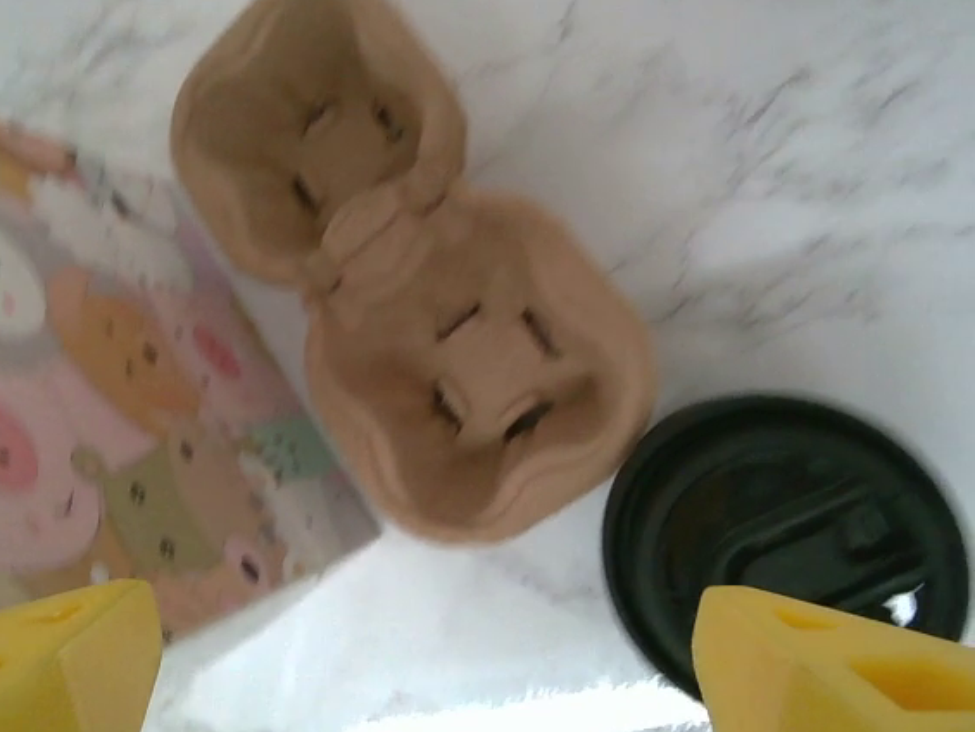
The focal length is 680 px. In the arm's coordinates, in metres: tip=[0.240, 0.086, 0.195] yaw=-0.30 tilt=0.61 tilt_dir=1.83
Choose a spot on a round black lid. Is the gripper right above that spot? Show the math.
Round black lid: pixel (780, 496)
Spot straight below the gripper: (569, 504)
Error right in the image ≈ 0.056 m
Error up in the image ≈ 0.007 m
Image right, in the arm's axes = (cos(yaw), sin(yaw)) = (cos(-0.30), sin(-0.30)) = (0.955, -0.296)
Image up, in the arm's axes = (-sin(yaw), cos(yaw)) = (0.296, 0.955)
Move = error right × image right + error up × image up = 0.056 × (0.955, -0.296) + 0.007 × (0.296, 0.955) = (0.056, -0.010) m
Goal = tip + move = (0.240, 0.086) + (0.056, -0.010) = (0.296, 0.076) m
Length of the move = √(0.056² + (-0.010)²) = 0.057 m
Lined up (within 0.02 m)? 0.057 ≥ 0.02, so no
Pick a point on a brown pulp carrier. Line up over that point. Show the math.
Brown pulp carrier: pixel (478, 359)
Spot straight below the gripper: (569, 504)
Error right in the image ≈ -0.039 m
Error up in the image ≈ 0.048 m
Image right, in the arm's axes = (cos(yaw), sin(yaw)) = (cos(-0.30), sin(-0.30)) = (0.955, -0.296)
Image up, in the arm's axes = (-sin(yaw), cos(yaw)) = (0.296, 0.955)
Move = error right × image right + error up × image up = -0.039 × (0.955, -0.296) + 0.048 × (0.296, 0.955) = (-0.023, 0.057) m
Goal = tip + move = (0.240, 0.086) + (-0.023, 0.057) = (0.217, 0.143) m
Length of the move = √((-0.023)² + 0.057²) = 0.061 m
Lined up already (within 0.02 m)? 0.061 ≥ 0.02, so no
